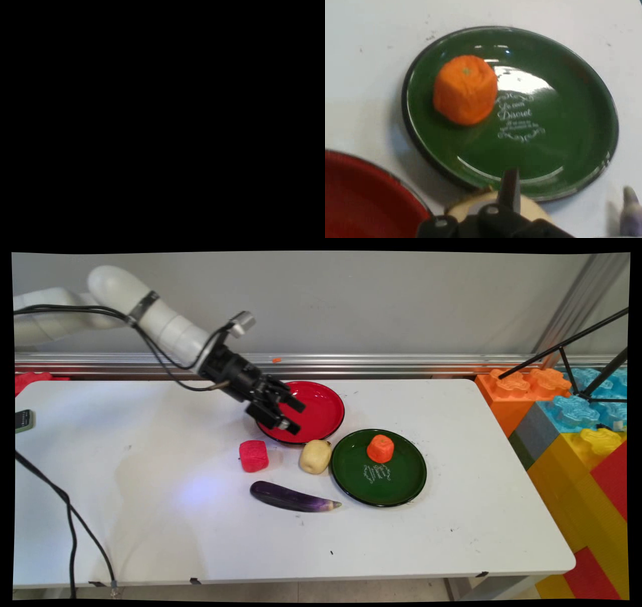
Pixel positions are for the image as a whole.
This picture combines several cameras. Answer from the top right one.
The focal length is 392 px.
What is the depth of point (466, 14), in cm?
52.0
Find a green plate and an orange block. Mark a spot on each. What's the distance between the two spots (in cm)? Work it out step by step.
Green plate: pixel (582, 147), depth ≈ 42.8 cm
Orange block: pixel (464, 90), depth ≈ 37.8 cm
Gap across the image ≈ 13.5 cm
Depth gap = 42.8 - 37.8 = 5.0 cm
Total distance = √(gap across the image² + depth gap²) = √(13.5² + 5.0²) = 14.4 cm
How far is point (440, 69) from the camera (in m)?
0.431
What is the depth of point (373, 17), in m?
0.472
